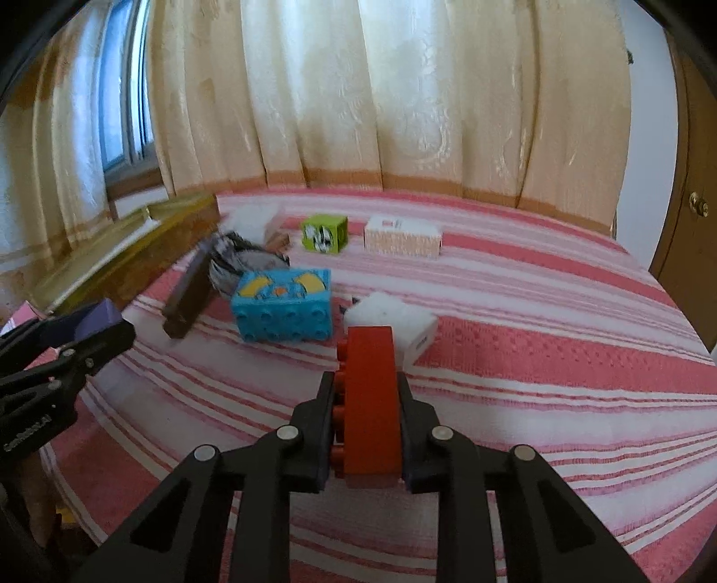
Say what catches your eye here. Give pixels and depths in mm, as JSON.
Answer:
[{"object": "red studded brick", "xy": [370, 404], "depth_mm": 90}]

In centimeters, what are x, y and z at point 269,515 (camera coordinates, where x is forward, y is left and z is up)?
(4.4, 2.0, -4.4)

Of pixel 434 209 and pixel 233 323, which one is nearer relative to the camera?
pixel 233 323

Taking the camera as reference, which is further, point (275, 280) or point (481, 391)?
point (275, 280)

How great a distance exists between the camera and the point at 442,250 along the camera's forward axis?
0.283 metres

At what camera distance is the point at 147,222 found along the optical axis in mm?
368

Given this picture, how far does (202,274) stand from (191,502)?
0.639 feet

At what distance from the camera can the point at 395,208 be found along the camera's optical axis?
402 mm

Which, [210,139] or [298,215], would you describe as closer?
[298,215]

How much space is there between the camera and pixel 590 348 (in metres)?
0.163

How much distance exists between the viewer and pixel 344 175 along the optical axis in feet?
1.587

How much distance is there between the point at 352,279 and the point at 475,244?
167 millimetres

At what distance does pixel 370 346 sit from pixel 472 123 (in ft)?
1.541

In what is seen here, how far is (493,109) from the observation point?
0.342 metres

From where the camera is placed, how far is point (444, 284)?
232 mm

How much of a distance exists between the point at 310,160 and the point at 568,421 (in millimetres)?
567

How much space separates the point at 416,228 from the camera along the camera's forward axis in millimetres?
269

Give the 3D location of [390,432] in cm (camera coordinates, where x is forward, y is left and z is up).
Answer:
(8.1, -0.9, -3.9)
